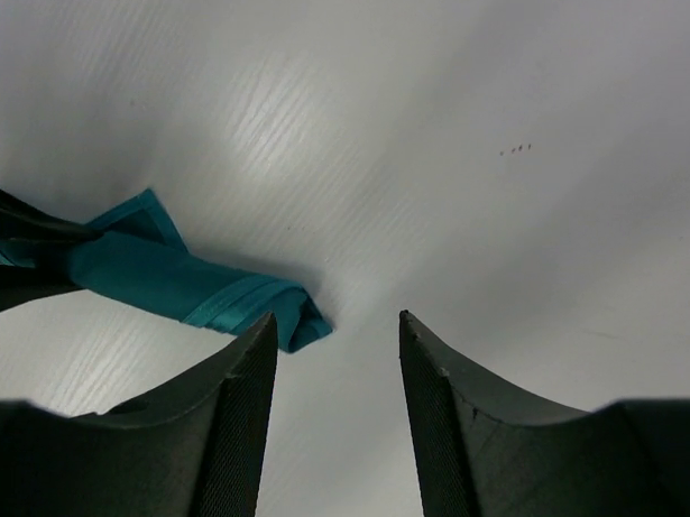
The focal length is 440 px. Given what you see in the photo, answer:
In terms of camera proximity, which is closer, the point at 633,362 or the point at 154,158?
the point at 633,362

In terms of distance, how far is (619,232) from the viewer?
0.200 metres

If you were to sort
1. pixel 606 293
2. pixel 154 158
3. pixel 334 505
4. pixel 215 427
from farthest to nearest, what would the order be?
1. pixel 334 505
2. pixel 154 158
3. pixel 606 293
4. pixel 215 427

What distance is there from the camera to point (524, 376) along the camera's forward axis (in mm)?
225

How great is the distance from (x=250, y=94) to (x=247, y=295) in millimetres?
102

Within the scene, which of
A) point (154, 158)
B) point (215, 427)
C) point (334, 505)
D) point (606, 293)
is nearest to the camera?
point (215, 427)

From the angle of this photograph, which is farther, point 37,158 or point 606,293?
point 37,158

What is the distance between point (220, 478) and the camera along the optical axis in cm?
7.8

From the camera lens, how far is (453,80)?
199 millimetres

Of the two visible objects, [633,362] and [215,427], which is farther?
[633,362]

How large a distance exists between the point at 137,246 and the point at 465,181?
176mm

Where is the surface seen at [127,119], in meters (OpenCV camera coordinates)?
(-0.119, -0.076, 0.236)

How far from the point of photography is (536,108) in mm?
195

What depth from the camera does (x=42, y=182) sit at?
0.841 feet

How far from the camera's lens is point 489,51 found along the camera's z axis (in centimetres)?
19.3

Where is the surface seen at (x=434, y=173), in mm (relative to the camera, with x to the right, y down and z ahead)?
(43, -41, 210)

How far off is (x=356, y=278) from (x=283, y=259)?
4.1 centimetres

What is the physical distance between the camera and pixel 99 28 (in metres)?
0.227

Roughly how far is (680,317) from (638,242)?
0.042 m

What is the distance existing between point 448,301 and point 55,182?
235 mm

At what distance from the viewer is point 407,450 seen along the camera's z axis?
0.248 m

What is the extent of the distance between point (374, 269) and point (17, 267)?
0.181 m

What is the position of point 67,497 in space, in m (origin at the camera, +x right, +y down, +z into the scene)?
(-0.026, 0.022, 0.041)
